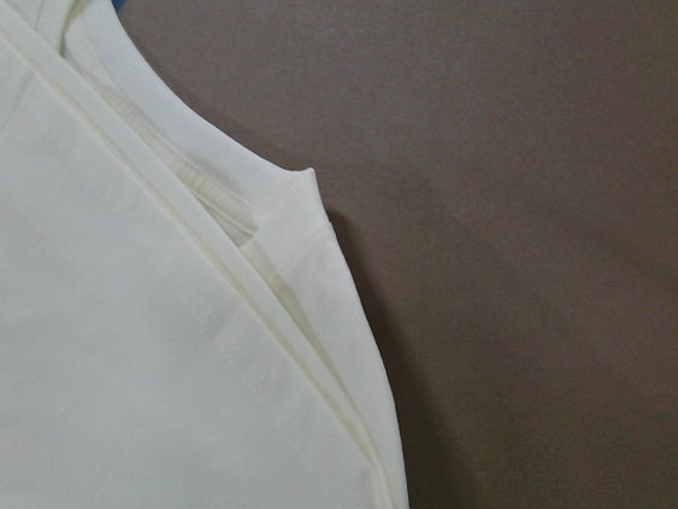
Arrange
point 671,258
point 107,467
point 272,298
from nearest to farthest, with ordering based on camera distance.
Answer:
1. point 671,258
2. point 272,298
3. point 107,467

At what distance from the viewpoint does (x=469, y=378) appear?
0.190 m

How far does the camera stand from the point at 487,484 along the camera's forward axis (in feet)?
0.601

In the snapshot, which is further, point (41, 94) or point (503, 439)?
point (41, 94)

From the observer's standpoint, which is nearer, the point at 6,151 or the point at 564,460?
the point at 564,460

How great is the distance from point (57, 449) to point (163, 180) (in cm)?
12.5

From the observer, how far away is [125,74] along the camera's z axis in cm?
24.8

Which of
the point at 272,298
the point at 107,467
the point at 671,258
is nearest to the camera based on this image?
the point at 671,258

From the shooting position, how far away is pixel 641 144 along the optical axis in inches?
7.22

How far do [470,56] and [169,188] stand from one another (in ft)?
0.436

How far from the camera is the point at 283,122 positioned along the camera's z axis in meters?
0.226

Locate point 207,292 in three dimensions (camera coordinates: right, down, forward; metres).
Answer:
(-0.053, 0.015, 0.224)

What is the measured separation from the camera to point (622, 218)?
0.597ft

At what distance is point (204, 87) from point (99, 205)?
2.76 inches

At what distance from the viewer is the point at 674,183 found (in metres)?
0.178

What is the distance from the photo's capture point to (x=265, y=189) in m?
0.224

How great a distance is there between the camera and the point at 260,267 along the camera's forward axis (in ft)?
0.709

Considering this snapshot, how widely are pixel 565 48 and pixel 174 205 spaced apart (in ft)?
0.536

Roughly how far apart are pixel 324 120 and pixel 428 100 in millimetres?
41

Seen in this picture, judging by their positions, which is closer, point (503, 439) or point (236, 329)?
point (503, 439)

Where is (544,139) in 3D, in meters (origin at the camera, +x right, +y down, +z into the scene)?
(0.072, -0.040, 0.194)

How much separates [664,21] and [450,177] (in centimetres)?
8.7

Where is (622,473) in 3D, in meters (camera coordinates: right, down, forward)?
(0.088, 0.068, 0.171)
